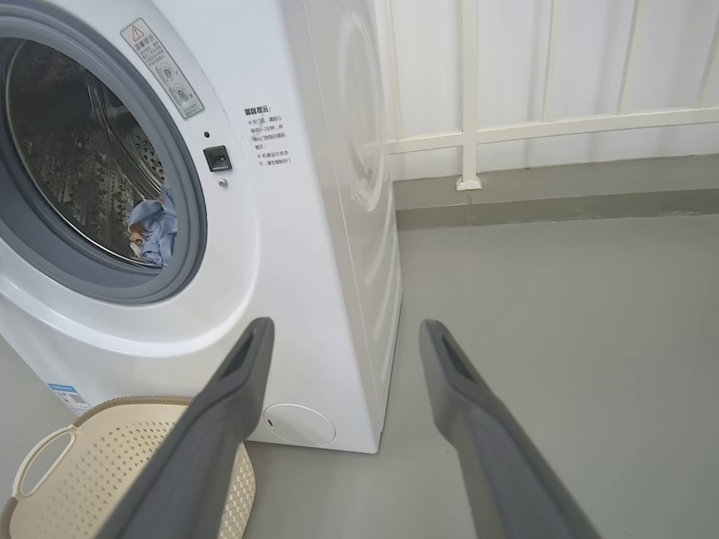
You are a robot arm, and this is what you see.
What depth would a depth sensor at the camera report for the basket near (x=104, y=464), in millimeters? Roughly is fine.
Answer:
525
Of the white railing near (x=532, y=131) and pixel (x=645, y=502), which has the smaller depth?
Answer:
pixel (x=645, y=502)
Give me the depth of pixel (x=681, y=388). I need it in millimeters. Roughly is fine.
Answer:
568
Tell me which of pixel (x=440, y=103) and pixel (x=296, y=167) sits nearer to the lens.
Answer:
pixel (x=296, y=167)
